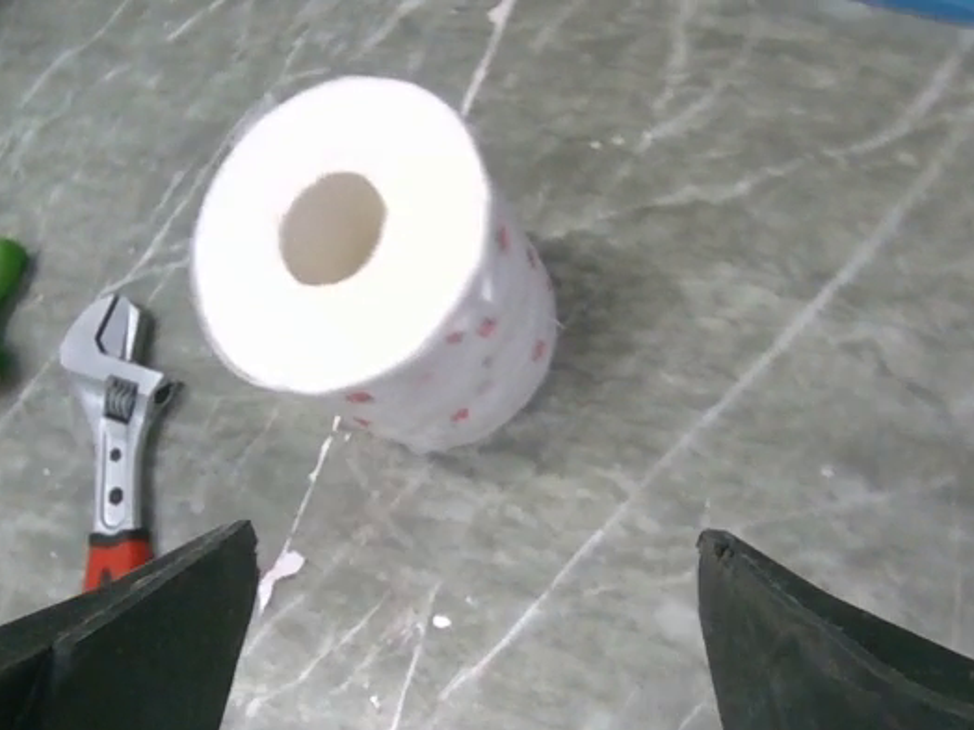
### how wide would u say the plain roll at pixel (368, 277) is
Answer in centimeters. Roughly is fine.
11 centimeters

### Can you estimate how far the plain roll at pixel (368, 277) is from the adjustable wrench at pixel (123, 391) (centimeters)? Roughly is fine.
21 centimeters

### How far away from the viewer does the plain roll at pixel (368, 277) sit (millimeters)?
261 millimeters

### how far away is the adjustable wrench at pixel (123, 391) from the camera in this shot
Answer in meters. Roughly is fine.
0.40 meters

